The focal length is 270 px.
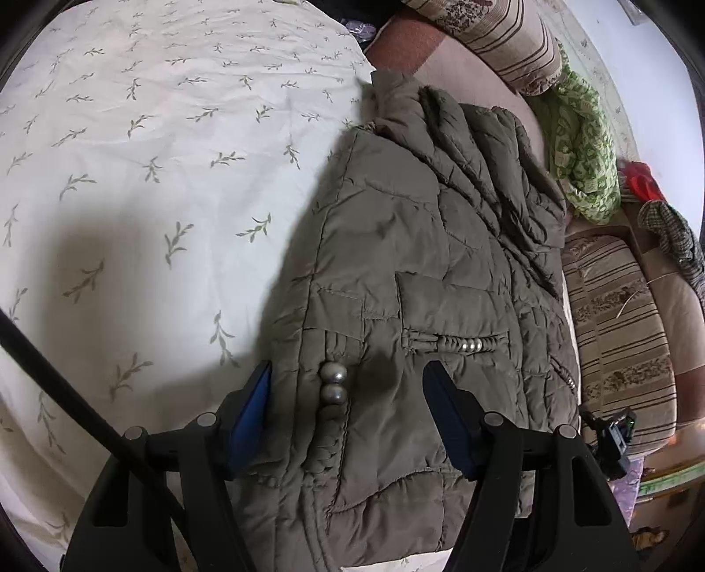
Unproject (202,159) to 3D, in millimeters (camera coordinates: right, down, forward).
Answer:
(-93, -85, 136)

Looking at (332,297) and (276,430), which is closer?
(276,430)

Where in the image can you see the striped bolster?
(506, 39)

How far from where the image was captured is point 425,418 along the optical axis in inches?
5.39

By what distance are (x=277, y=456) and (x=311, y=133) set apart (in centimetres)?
23.6

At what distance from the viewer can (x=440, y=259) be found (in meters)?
0.197

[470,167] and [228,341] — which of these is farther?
[470,167]

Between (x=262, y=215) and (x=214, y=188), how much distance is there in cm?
3.5

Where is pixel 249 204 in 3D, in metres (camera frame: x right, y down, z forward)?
(-0.061, -0.054, 0.149)

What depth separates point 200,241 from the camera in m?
0.124

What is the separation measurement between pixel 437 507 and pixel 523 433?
97 mm

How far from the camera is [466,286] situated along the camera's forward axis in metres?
0.207

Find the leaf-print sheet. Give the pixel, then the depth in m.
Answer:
(146,185), 0.109 m

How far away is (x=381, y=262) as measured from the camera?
0.157 meters

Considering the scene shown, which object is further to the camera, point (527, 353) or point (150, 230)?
point (527, 353)

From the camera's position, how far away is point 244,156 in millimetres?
157

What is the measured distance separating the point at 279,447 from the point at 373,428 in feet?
0.144

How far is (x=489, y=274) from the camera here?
0.789 feet

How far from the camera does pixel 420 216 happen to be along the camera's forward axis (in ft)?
0.659
